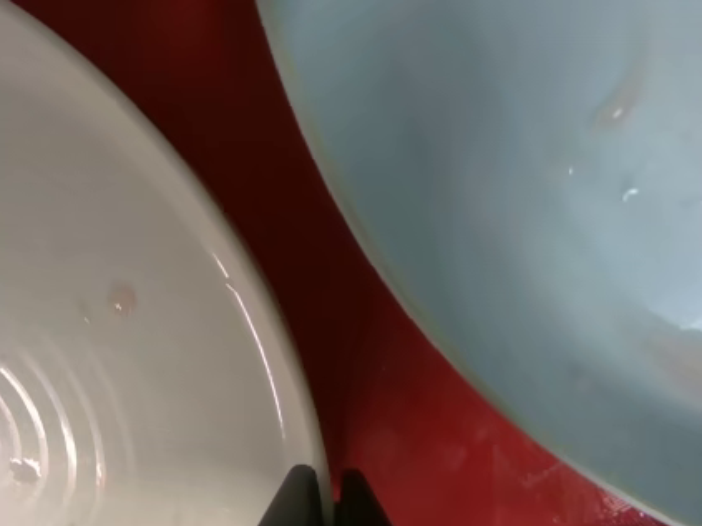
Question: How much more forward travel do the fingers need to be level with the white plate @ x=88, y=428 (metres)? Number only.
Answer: 0.02

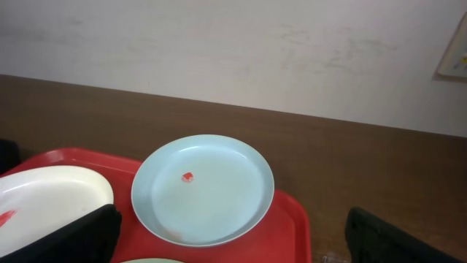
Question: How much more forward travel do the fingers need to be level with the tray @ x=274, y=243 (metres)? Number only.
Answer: 0.13

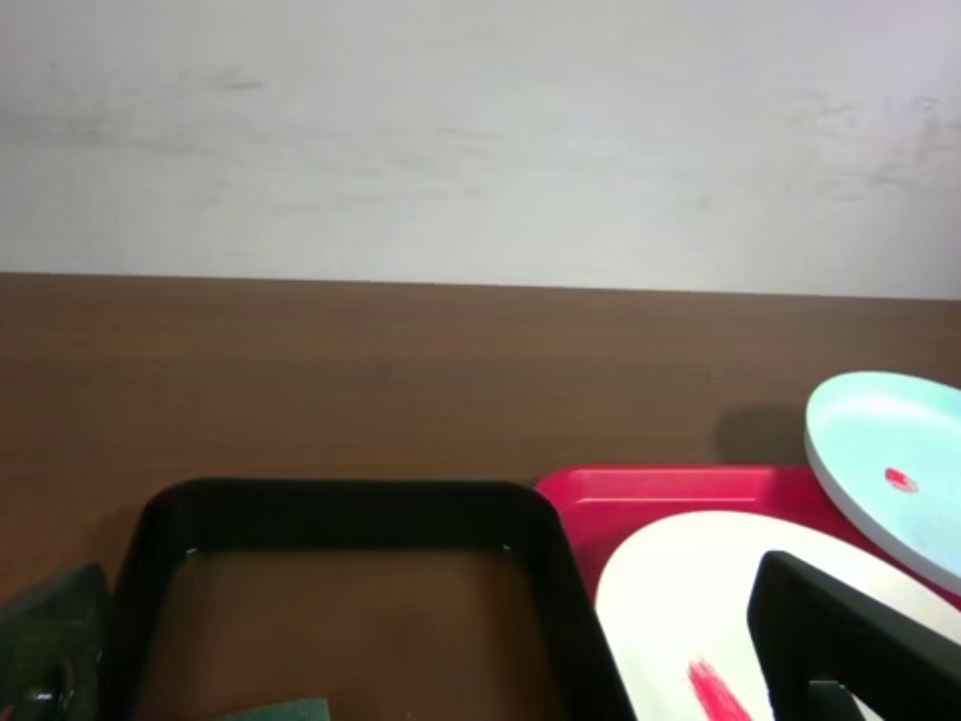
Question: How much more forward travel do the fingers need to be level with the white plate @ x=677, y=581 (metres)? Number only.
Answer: 0.17

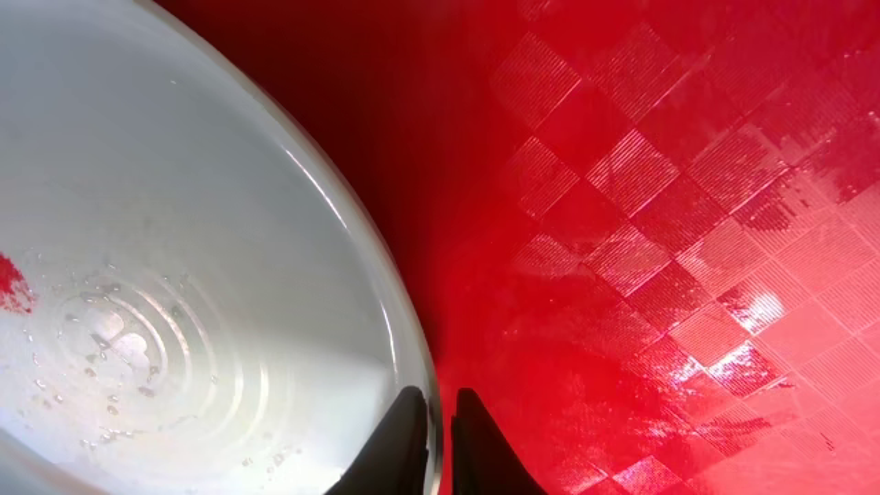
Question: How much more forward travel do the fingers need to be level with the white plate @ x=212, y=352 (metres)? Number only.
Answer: 0.02

